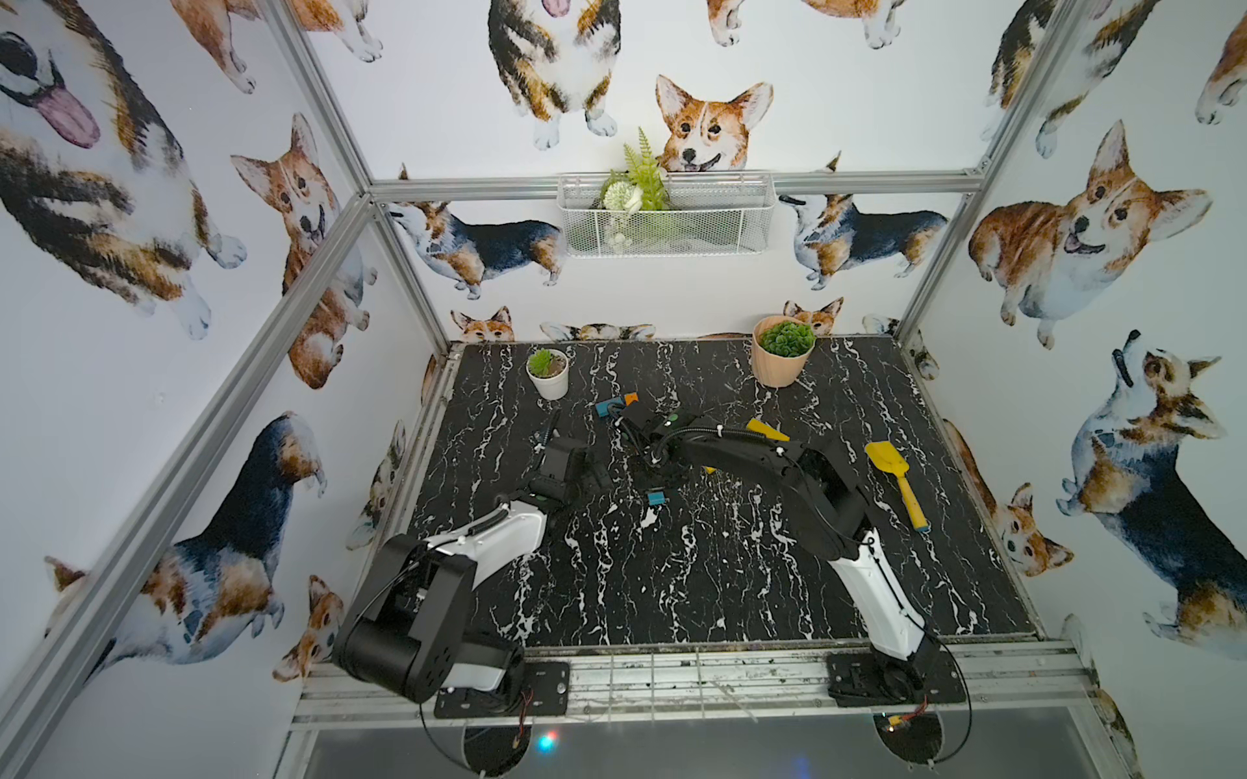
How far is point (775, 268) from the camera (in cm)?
111.9
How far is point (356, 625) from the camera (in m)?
0.445
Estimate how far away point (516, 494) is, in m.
0.680
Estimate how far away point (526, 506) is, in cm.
64.9
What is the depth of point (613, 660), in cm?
78.2
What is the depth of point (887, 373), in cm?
117.8
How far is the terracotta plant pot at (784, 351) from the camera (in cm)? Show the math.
Edge pixels: (784, 316), (784, 386)
Physical size ≈ 16.1 cm
Apparent size = 386 - 316 = 70 px
Focal length ≈ 490 px
Distance from the camera = focal length × physical size / apparent size = 490 × 16.1 / 70 = 112.7 cm
